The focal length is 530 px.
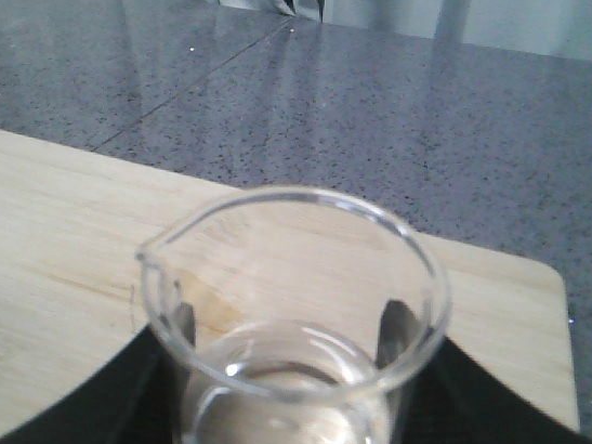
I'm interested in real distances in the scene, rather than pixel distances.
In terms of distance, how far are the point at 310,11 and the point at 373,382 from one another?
0.475 m

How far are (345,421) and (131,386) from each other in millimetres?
36

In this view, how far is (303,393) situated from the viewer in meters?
0.072

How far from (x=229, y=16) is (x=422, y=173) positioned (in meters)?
0.313

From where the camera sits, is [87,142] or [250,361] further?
[87,142]

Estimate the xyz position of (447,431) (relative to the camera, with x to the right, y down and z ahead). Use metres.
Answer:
(0.023, 0.031, 0.082)

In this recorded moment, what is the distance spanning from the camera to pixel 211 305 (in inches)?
4.59

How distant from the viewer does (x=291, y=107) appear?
33.1 cm

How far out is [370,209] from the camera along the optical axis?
12.1cm

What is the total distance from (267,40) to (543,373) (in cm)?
36.8

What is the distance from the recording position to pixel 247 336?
127 mm

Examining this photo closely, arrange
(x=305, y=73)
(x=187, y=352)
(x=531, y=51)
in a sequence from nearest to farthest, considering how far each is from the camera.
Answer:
(x=187, y=352) < (x=305, y=73) < (x=531, y=51)

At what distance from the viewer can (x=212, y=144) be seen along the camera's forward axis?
0.284 meters

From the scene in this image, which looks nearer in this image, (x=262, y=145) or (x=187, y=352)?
(x=187, y=352)

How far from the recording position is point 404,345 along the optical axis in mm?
101

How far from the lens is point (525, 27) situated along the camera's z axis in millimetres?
454

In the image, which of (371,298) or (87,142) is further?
(87,142)

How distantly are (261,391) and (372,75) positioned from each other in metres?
0.349

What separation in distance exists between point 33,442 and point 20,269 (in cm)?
11.4

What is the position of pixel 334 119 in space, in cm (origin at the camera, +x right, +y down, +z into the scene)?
(2.4, -6.2, 31.9)

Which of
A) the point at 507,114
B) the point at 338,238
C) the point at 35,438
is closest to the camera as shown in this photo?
the point at 35,438

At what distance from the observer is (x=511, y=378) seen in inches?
5.64

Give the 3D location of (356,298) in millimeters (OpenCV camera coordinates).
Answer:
(14, 18, 125)
